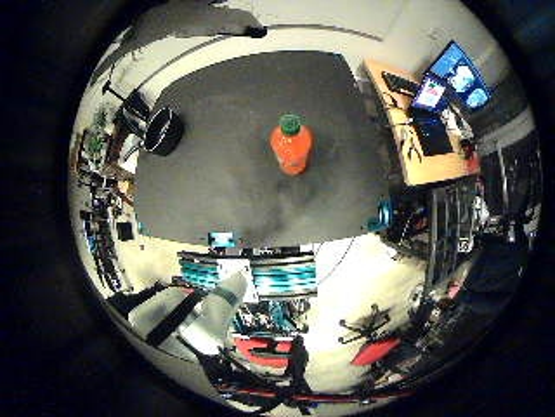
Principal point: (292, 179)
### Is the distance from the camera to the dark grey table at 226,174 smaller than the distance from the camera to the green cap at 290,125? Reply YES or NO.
NO.

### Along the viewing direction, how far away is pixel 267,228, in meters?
Its depth is about 0.354 meters.

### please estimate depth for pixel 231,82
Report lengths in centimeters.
45.6 centimeters from the camera.

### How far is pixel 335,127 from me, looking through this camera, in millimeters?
Maybe 425 millimeters.

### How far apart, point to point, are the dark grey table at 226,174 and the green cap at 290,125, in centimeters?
30.8 centimeters or so.

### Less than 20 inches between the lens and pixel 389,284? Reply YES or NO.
NO.

